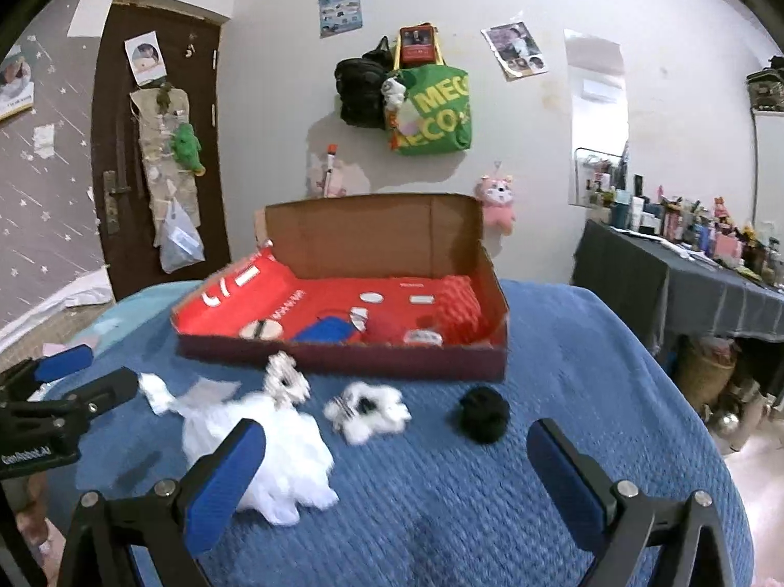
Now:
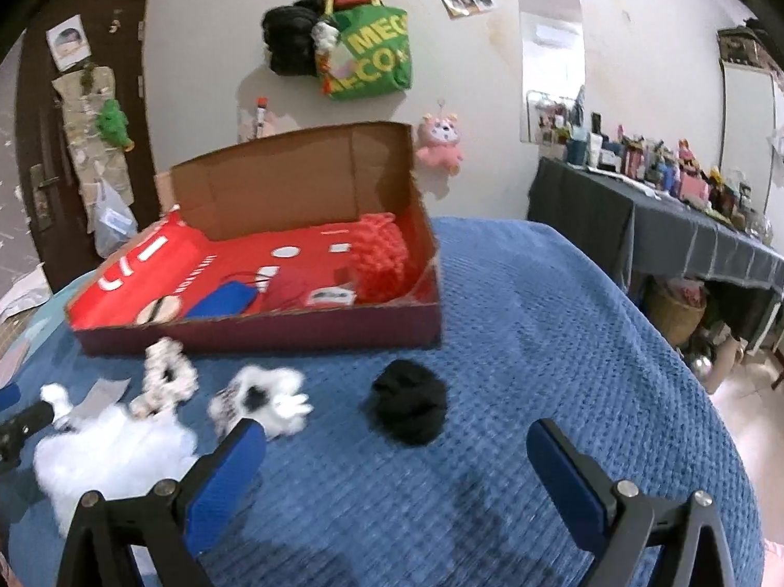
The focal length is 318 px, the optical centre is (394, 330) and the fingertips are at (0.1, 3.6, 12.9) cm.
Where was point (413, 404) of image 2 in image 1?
[488, 414]
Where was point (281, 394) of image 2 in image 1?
[390, 404]
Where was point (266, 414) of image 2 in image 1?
[379, 417]
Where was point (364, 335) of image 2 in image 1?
[450, 368]
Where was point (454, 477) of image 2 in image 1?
[512, 466]
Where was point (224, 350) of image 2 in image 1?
[331, 368]
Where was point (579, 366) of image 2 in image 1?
[604, 402]
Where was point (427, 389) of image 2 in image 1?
[498, 406]
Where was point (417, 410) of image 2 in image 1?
[490, 419]
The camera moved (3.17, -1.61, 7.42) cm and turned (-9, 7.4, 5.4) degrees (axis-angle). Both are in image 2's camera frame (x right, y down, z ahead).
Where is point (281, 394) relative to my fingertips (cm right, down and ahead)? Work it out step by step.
Same point in image 1: (390, 404)
Lens distortion: too large to triangulate
Depth ≈ 16.8 cm
Right of the camera ≈ -6.4 cm
Down from the camera ≈ 3.6 cm
Offset = (right, down, depth) − fingertips = (-6.4, 3.6, 16.8) − (0.1, 3.6, 12.9) = (-6.5, 0.0, 3.9) cm
Between the fingers? no
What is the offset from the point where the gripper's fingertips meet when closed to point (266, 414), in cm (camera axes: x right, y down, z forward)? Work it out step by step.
Same point in image 1: (379, 417)
Lens distortion: too large to triangulate
Depth ≈ 16.0 cm
Right of the camera ≈ -7.0 cm
Down from the camera ≈ 4.6 cm
Offset = (right, down, depth) − fingertips = (-7.0, 4.6, 16.0) − (0.1, 3.6, 12.9) = (-7.1, 1.0, 3.1) cm
Between the fingers? no
